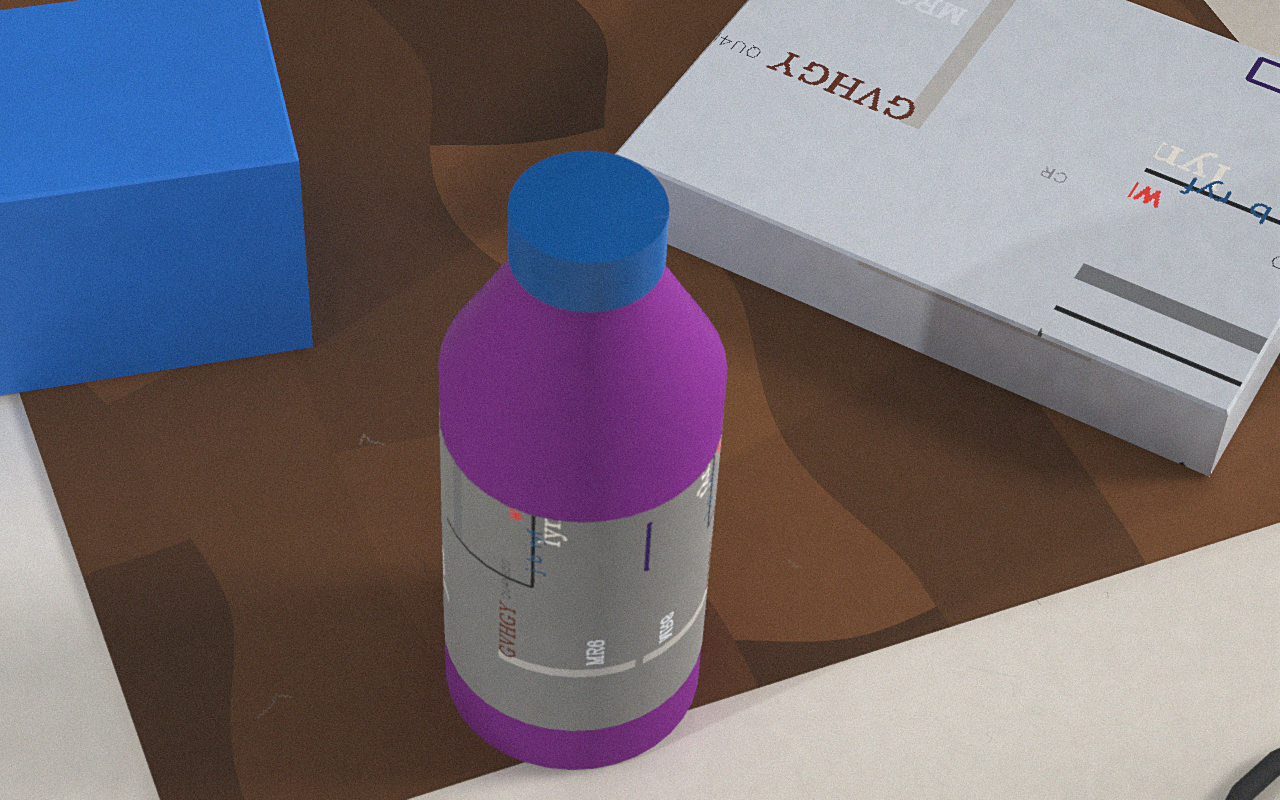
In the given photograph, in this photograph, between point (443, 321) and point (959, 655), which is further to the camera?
point (443, 321)

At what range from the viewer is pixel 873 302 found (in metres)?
0.671

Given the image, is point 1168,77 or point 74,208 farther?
point 1168,77

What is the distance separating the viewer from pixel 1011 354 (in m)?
0.658

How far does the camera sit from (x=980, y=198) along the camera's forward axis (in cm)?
68.0

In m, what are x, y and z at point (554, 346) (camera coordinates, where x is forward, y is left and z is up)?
(0.506, 0.016, 0.010)

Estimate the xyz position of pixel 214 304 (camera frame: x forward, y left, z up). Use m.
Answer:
(0.648, 0.102, 0.023)

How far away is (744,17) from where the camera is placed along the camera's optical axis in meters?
0.723

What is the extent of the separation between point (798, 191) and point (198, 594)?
0.182 meters

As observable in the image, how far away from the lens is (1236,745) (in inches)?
23.67

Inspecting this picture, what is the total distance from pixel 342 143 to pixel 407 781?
8.03 inches

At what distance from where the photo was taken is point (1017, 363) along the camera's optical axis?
2.163 feet

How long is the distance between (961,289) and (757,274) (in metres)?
0.057

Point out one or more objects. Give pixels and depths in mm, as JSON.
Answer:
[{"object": "bottle", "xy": [579, 474], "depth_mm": 514}]

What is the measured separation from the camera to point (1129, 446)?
2.158ft

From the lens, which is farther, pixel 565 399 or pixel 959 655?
pixel 959 655

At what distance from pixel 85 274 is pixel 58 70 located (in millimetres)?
50

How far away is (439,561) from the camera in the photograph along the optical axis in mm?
625
